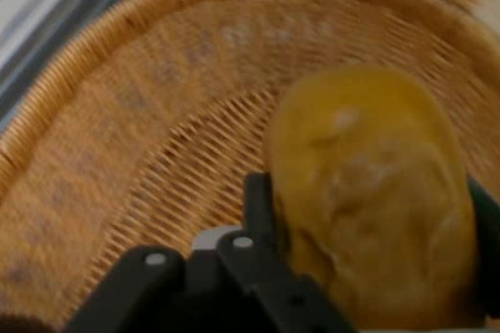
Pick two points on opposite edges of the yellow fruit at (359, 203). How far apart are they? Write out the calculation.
True span ~ 4.0 cm
Edges: (278, 217), (468, 186)
Span in pixels = sqrt((468 - 278)**2 + (217 - 186)**2) = 193 px
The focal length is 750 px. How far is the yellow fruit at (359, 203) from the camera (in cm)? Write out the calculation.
Depth = focal length * true span / span in pixels = 750 * 4.0 / 193 = 15.5 cm
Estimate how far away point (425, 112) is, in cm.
16.2
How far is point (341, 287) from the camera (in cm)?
14.7
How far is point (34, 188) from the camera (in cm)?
39.4
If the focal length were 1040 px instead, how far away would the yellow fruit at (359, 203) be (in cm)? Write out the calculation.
Depth = focal length * true span / span in pixels = 1040 * 4.0 / 193 = 21.6 cm
